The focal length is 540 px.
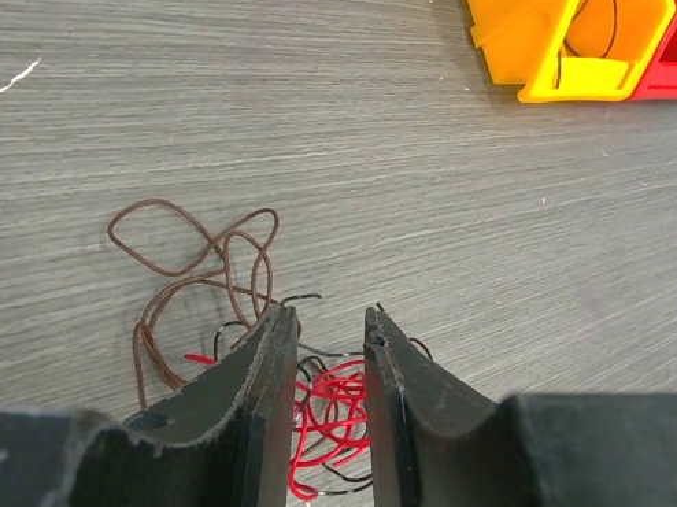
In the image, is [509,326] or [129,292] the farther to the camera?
[509,326]

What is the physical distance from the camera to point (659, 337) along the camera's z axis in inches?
15.46

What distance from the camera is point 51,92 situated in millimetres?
217

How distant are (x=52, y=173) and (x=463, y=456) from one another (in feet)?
0.694

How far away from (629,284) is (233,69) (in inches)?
12.36

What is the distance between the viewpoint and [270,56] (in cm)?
27.7

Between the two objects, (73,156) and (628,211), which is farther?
(628,211)

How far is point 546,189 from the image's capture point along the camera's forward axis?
366mm

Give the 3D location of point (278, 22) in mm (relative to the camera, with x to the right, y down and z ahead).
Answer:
(-31, -122, 284)

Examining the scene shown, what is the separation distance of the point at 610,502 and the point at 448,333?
0.873ft

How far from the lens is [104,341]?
8.06 inches

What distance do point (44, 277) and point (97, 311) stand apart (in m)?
0.023

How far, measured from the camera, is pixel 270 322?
12.9 centimetres

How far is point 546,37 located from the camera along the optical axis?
1.033 feet

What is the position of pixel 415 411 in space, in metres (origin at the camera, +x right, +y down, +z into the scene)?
(0.011, 0.022, 0.076)

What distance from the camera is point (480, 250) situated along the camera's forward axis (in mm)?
319

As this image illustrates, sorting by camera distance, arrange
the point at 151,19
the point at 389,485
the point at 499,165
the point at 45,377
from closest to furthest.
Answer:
1. the point at 389,485
2. the point at 45,377
3. the point at 151,19
4. the point at 499,165
